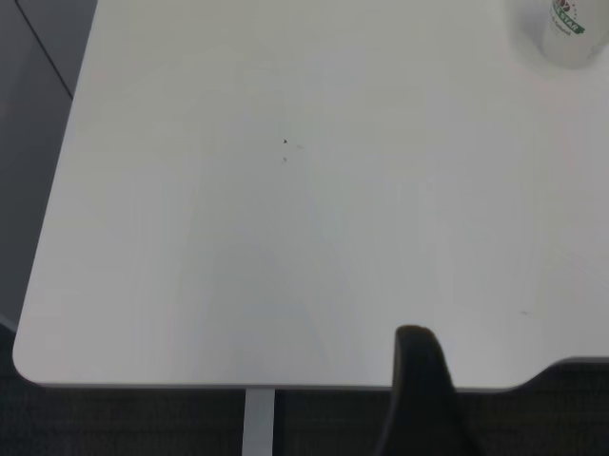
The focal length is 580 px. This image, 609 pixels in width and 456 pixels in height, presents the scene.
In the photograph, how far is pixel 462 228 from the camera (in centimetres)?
52.1

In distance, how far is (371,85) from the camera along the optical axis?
59.7cm

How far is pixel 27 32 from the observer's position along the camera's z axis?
0.937 m

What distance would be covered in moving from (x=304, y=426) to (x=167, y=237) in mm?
828

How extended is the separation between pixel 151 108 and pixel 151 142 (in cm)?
4.3

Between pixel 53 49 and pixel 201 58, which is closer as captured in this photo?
pixel 201 58

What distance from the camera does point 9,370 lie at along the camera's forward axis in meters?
1.350

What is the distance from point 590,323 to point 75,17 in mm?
927

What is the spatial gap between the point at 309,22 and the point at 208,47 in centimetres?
11.3

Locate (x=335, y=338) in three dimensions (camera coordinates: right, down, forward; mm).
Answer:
(20, 86, 484)

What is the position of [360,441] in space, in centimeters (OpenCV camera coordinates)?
(10.3, 43.3, 122.7)

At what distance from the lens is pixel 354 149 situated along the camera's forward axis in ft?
1.852

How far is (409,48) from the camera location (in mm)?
615

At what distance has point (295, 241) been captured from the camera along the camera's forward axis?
1.720 ft

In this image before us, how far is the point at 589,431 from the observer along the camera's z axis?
122.1 centimetres

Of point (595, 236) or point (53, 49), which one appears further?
point (53, 49)

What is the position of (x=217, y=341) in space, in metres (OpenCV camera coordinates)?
(-0.078, 0.089, 0.488)

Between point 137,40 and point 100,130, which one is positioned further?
point 137,40

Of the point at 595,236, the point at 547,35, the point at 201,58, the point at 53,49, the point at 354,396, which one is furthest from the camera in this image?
the point at 354,396

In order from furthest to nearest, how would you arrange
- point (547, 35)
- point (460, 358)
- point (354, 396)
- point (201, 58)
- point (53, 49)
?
point (354, 396), point (53, 49), point (201, 58), point (547, 35), point (460, 358)

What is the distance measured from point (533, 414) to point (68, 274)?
3.452ft

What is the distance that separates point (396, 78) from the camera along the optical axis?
599mm

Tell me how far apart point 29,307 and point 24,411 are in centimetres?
94.7
